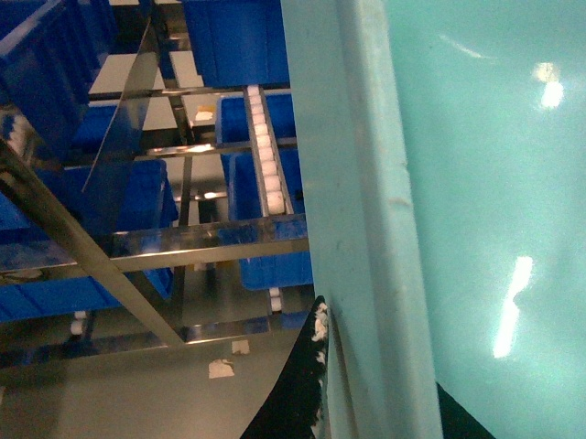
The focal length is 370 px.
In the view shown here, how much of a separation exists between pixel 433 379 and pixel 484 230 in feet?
0.362

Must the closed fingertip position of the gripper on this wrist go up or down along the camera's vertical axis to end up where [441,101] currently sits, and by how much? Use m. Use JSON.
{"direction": "up", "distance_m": 0.077}

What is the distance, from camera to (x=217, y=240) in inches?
17.66

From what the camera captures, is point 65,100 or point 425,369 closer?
point 425,369

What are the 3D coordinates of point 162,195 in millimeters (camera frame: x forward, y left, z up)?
(823, 302, 70)

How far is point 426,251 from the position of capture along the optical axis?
151mm

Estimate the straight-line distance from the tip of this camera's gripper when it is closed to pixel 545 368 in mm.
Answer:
109

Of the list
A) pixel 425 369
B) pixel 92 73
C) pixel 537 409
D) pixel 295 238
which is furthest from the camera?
pixel 92 73

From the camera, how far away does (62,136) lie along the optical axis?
21.78 inches

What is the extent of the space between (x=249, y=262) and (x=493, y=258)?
2.073 ft

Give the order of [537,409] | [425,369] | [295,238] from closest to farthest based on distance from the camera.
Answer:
1. [425,369]
2. [537,409]
3. [295,238]

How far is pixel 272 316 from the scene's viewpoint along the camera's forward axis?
0.803 meters

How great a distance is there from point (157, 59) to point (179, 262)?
0.581 meters

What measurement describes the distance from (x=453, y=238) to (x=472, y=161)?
3.5 cm

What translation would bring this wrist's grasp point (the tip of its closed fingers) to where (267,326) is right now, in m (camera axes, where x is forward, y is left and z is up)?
(0.687, 0.074, -0.190)

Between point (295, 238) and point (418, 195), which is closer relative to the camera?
point (418, 195)

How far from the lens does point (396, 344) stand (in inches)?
2.55

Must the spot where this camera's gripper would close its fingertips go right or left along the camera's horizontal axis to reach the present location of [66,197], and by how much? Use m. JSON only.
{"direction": "left", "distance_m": 0.228}

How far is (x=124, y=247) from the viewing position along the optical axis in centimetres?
44.1

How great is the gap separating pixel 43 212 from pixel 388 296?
378 millimetres

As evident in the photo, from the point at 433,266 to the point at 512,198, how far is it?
0.048 metres

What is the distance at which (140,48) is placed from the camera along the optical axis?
2.254 feet

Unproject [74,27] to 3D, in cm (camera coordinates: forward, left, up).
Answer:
(62.9, 38.0, 33.9)

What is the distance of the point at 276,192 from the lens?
506 mm

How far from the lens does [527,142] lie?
16.3 cm

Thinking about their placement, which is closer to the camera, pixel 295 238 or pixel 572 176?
pixel 572 176

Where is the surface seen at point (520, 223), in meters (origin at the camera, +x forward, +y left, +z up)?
(0.157, -0.096, 0.001)
